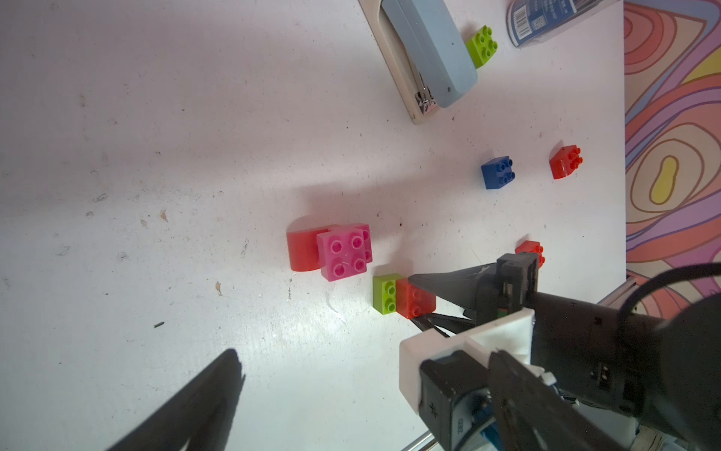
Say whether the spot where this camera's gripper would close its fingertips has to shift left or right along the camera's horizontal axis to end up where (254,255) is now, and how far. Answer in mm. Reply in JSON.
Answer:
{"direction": "left", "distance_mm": 89}

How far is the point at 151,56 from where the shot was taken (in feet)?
0.570

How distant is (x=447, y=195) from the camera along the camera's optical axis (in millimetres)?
306

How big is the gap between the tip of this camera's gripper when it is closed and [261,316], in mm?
149

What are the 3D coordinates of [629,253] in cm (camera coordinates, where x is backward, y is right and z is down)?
(-59.5, 63.7, 6.9)

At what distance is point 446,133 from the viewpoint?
0.300 meters

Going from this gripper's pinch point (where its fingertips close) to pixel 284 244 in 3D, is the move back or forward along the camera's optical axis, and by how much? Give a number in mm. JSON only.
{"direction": "forward", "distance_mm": 126}

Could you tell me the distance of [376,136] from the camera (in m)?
0.257

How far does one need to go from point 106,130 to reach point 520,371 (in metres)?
0.254

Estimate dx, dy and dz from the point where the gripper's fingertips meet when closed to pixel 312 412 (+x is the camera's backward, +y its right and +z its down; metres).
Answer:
(-0.145, -0.046, 0.120)

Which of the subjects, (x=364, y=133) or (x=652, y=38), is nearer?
(x=364, y=133)

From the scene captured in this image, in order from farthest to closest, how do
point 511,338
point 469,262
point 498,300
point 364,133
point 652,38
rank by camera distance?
point 652,38
point 469,262
point 364,133
point 498,300
point 511,338

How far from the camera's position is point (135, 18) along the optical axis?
0.169 metres

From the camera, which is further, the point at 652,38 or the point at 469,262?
the point at 652,38

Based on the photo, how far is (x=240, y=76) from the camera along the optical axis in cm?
19.9

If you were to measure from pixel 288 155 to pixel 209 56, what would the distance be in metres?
0.086

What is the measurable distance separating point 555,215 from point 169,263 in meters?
0.522

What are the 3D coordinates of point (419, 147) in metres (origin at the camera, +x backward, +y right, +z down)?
(-0.283, 0.065, -0.079)

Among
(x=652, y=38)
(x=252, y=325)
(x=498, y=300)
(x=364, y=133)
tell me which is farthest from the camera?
(x=652, y=38)

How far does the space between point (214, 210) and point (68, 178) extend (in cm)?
8.1

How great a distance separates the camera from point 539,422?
0.069m

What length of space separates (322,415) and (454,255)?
0.218 meters

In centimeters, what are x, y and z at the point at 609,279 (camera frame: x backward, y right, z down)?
(-53.3, 52.7, 11.4)

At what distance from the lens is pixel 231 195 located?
20.0cm

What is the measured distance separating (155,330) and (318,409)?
0.156m

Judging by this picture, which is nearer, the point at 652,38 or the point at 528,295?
the point at 528,295

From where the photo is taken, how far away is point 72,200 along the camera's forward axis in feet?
0.523
